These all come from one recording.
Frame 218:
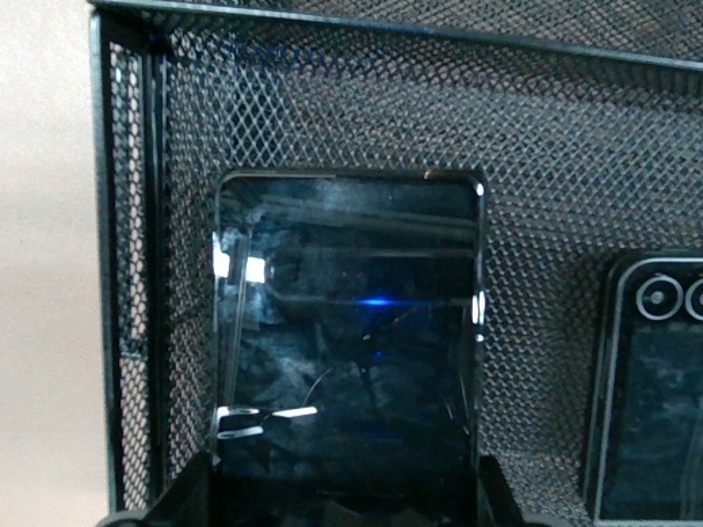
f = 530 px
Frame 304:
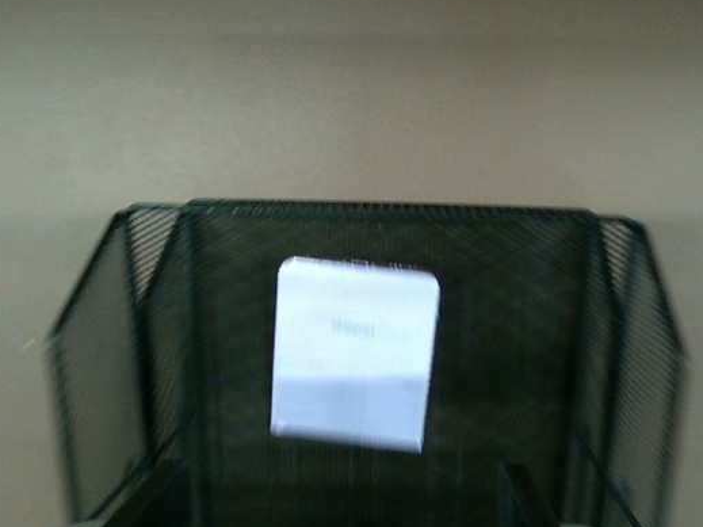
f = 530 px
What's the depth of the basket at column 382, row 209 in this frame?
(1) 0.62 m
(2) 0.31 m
(2) 0.31 m
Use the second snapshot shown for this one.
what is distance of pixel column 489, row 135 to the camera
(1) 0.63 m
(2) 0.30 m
(2) 0.30 m
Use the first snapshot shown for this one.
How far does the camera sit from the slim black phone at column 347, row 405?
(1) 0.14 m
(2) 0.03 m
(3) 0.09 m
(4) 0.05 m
(1) 0.14 m
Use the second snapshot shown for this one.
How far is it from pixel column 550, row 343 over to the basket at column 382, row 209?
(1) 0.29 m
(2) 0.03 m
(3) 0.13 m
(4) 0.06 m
(3) 0.13 m
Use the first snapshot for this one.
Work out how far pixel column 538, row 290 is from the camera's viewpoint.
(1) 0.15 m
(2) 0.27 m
(2) 0.27 m
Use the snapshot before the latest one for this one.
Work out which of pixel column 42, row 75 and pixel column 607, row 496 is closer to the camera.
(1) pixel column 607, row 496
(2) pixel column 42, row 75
(1) pixel column 607, row 496
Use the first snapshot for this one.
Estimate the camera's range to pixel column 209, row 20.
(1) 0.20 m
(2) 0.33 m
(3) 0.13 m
(3) 0.13 m
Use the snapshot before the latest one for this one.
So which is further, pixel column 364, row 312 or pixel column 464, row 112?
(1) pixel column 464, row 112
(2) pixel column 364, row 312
(1) pixel column 464, row 112
